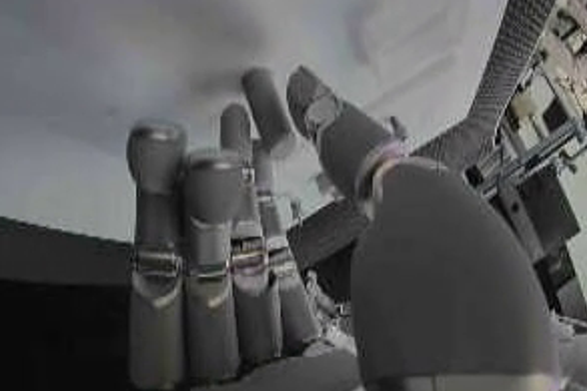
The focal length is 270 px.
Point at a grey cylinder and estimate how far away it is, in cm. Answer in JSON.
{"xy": [269, 115], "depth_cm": 11.7}
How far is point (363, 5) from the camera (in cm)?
13.3
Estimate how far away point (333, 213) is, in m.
0.431
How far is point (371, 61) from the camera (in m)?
0.175
